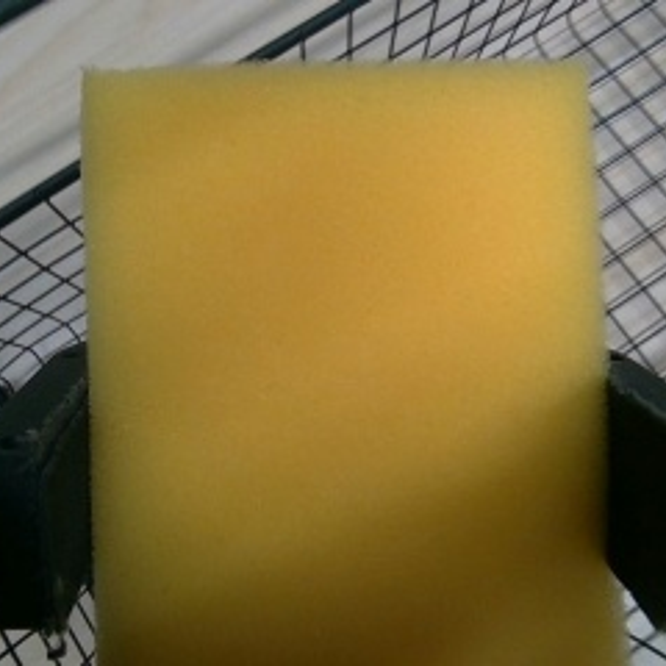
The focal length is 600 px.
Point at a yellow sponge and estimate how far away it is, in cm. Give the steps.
Pixel: (337, 364)
Edges: (89, 373), (602, 360)
Apparent span = √((602 - 89)² + (373 - 360)²) = 513 px
Actual span ≈ 6.7 cm
Depth = focal length × actual span / apparent span = 600 × 6.7 / 513 = 7.8 cm
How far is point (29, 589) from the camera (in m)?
0.067
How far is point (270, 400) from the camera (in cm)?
7.6
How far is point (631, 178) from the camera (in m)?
0.193
